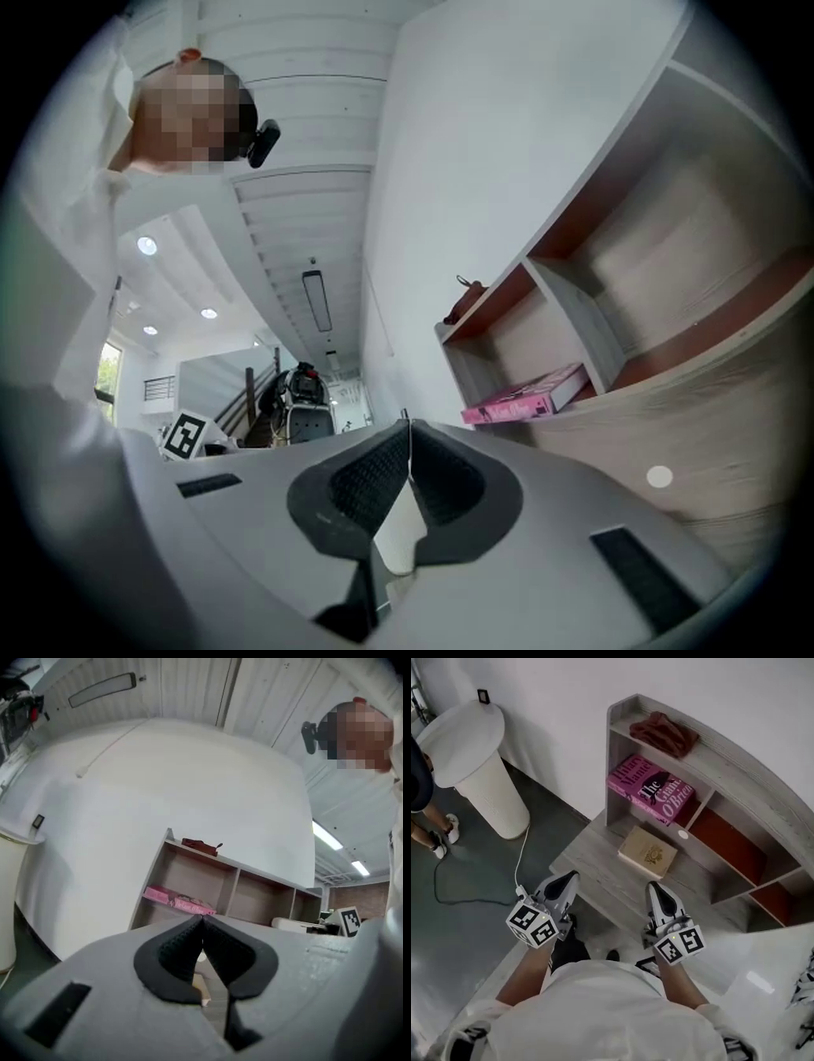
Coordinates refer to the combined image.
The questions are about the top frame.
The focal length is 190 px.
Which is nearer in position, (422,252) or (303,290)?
(422,252)

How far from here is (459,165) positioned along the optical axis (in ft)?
1.596

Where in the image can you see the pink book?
[533, 392]

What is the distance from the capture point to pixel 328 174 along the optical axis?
1284mm

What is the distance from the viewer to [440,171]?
0.576 metres

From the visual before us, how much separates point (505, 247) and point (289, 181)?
1.773 meters

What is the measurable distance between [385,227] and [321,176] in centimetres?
80.0

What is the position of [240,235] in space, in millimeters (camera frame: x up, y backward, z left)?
(815, -1291, 1532)

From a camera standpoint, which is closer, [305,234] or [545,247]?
[545,247]

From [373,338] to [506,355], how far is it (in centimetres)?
196.9

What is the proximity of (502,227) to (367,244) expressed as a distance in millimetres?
1692

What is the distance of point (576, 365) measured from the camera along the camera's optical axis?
25.9 cm

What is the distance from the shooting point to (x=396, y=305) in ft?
4.233

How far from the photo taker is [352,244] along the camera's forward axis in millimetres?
2019

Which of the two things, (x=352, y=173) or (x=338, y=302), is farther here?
(x=338, y=302)

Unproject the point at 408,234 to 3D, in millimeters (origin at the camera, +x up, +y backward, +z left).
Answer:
(464, -914, 7)

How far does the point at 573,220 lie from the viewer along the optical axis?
0.632 feet

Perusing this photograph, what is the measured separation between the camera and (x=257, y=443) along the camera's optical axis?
2.689 m
